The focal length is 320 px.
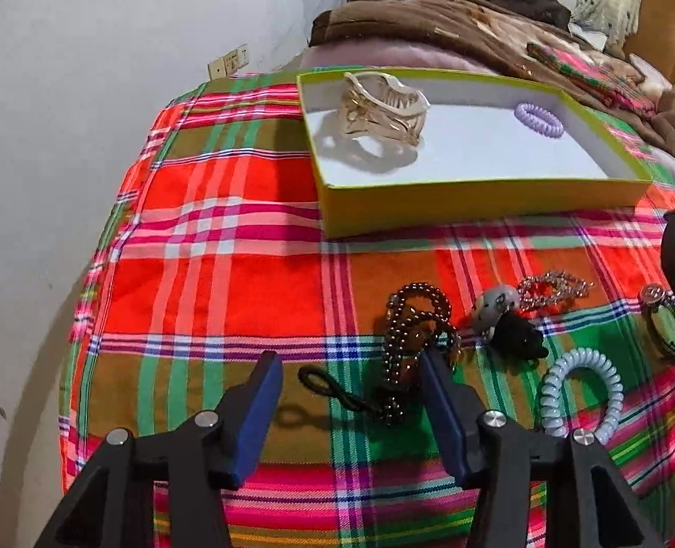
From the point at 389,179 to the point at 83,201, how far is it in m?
0.82

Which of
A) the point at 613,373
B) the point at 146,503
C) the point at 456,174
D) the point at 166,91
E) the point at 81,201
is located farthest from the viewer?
the point at 166,91

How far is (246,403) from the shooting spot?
0.09 m

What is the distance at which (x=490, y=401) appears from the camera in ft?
0.38

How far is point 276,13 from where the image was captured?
42.20 inches

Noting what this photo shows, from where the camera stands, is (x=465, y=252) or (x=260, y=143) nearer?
(x=465, y=252)

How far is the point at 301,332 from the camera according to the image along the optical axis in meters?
0.13

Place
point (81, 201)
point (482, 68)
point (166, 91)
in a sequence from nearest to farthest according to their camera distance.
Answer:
point (482, 68), point (81, 201), point (166, 91)

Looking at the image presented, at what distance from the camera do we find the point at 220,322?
5.22 inches

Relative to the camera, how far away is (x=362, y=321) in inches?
5.40

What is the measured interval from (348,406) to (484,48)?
57.7cm

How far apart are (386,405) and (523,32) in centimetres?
110.9

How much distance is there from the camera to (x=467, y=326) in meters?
0.14

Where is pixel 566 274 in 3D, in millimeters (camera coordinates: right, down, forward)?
(127, 0, 143)

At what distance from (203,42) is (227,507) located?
118.9 cm

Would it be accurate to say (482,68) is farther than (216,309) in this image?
Yes

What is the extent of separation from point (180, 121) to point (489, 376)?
294 mm

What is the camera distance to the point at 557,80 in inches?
17.19

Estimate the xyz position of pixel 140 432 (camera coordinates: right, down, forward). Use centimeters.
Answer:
(-8.5, 6.7, 10.5)

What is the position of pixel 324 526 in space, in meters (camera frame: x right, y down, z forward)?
(-0.006, 0.093, 0.090)

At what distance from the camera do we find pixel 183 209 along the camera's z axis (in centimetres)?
17.0

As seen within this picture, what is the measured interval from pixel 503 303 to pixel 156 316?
0.519 ft

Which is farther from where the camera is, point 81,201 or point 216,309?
point 81,201
